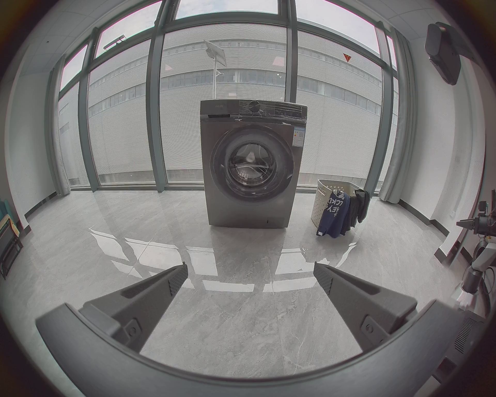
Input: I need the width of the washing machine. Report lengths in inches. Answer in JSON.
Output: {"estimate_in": 23.0}
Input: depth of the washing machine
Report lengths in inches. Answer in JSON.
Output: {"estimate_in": 27.9}
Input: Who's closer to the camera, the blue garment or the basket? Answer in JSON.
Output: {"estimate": "blue garment"}
